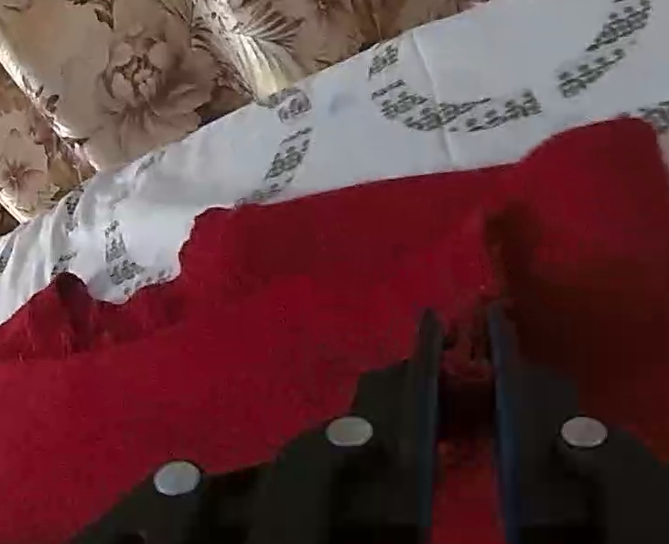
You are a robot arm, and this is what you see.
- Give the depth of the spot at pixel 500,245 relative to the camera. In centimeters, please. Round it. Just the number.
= 15
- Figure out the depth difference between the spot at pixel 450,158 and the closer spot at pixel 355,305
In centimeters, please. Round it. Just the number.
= 6
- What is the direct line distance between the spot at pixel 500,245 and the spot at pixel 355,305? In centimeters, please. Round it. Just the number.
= 5
